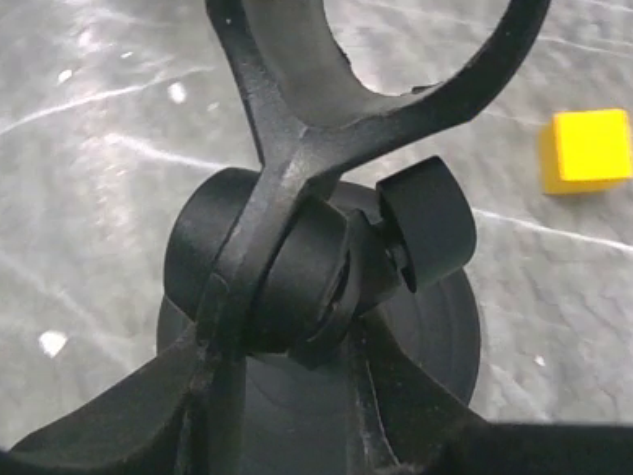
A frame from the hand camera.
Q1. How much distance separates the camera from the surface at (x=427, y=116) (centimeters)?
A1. 11.1 centimeters from the camera.

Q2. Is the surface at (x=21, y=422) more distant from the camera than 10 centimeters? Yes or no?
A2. yes

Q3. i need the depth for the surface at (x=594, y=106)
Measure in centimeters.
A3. Somewhere near 27.1 centimeters.

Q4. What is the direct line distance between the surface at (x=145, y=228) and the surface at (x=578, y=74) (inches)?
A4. approx 7.0 inches

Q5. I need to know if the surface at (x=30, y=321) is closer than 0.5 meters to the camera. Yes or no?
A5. yes

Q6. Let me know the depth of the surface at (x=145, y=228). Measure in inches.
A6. About 10.7 inches.

